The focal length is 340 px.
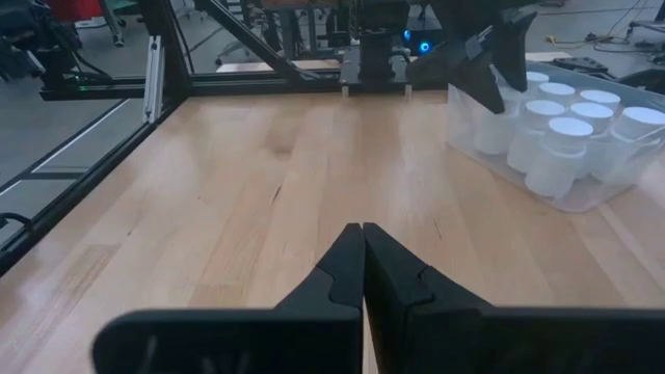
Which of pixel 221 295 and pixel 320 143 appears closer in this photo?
pixel 221 295

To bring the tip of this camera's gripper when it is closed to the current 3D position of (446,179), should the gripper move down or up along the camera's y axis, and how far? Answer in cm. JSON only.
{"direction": "up", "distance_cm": 2.6}

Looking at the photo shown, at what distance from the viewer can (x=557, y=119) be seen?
0.32m

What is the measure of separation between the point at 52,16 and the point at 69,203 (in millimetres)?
423

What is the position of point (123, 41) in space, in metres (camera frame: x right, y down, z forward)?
(-2.201, -1.531, 3.546)

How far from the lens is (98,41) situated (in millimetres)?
3706

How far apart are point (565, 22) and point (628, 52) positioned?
33.63 inches

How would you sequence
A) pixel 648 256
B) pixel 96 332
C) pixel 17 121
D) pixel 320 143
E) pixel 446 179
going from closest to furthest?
pixel 96 332, pixel 648 256, pixel 446 179, pixel 320 143, pixel 17 121

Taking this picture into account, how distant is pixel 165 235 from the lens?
0.33 m

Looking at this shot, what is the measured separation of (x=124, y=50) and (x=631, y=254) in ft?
13.66

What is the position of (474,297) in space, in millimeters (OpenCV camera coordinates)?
(26, 21, 62)

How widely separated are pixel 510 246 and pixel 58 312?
0.38 m

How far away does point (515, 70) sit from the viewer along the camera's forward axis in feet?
1.20

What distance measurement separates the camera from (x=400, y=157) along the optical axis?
41.7 cm

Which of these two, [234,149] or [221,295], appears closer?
[221,295]

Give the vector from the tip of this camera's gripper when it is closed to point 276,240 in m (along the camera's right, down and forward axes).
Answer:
(-0.062, 0.032, 0.207)

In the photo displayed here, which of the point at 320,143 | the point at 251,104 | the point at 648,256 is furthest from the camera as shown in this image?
the point at 251,104

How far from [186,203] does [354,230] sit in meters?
0.32

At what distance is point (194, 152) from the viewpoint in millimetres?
460

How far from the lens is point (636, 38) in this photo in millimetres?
3289

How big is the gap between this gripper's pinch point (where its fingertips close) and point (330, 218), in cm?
22.9

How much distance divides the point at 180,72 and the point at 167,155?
216 millimetres

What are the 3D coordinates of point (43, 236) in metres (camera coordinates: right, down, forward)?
(-0.301, 0.052, 0.350)

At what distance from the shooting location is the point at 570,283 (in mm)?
261

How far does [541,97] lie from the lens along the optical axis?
14.84 inches

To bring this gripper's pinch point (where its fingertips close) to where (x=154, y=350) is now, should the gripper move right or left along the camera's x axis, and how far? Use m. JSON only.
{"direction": "left", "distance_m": 0.029}

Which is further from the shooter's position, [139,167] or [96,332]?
[139,167]
